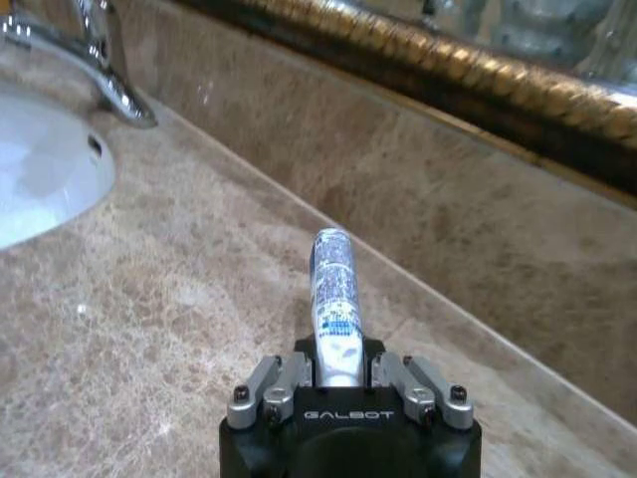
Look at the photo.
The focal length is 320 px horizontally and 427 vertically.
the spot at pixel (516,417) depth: 25 centimetres
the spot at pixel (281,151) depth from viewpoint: 42 centimetres
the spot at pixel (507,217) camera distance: 29 centimetres
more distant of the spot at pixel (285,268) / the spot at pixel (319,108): the spot at pixel (319,108)
